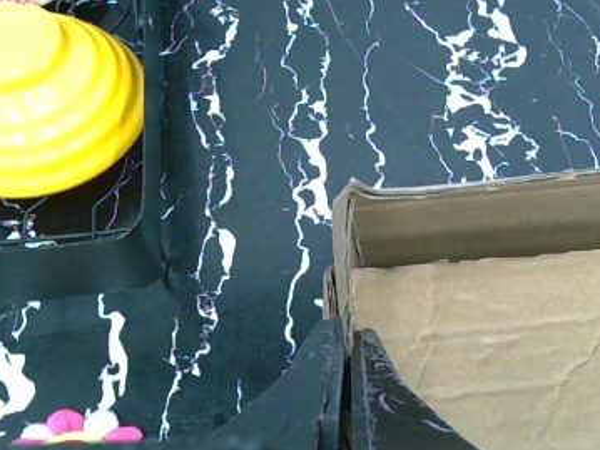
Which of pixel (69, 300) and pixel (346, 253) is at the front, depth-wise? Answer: pixel (346, 253)
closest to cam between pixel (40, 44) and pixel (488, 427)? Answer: pixel (488, 427)
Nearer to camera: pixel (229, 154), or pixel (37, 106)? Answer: pixel (37, 106)
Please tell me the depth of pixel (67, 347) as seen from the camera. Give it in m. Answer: 0.345 m
